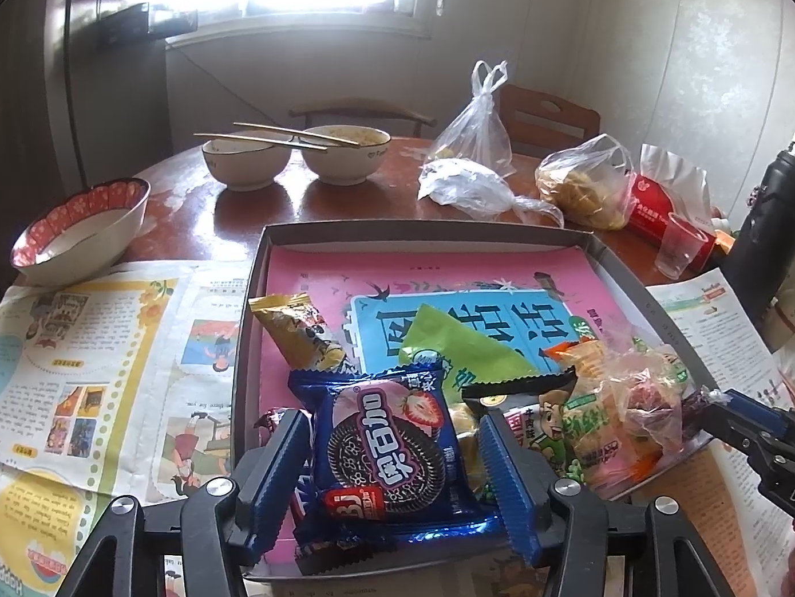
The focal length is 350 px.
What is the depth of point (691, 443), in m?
0.161
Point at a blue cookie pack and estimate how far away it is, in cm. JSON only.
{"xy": [393, 450], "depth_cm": 11.7}
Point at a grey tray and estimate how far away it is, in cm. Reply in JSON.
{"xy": [404, 229], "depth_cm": 27.0}
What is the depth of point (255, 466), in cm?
8.0
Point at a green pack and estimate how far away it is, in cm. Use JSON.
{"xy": [455, 341], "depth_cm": 16.9}
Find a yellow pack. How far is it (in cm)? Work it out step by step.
Position in the image: (296, 329)
Edge pixels: (279, 351), (324, 320)
Apparent span = sqrt((324 - 279)**2 + (351 - 320)**2) = 55 px
Physical span ~ 2.8 cm
Distance = focal length * physical span / apparent span = 350 * 2.8 / 55 = 17.8 cm
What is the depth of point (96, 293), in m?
0.218
